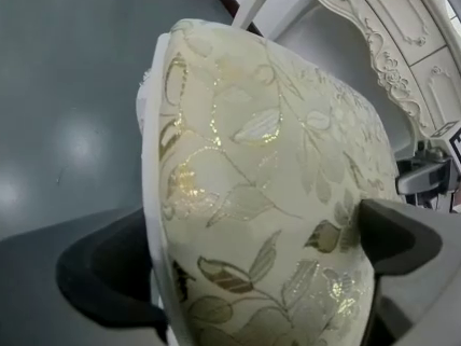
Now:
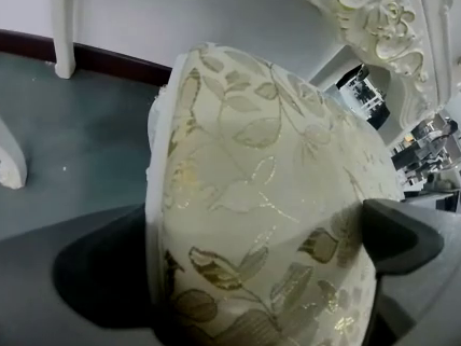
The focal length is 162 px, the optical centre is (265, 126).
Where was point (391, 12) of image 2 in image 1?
moved
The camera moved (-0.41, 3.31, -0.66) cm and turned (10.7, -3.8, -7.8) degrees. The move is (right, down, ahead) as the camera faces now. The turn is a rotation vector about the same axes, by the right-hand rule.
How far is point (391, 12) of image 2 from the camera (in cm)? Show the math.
In image 1: it moved, so can't triangulate
Depth ≈ 11.8 cm
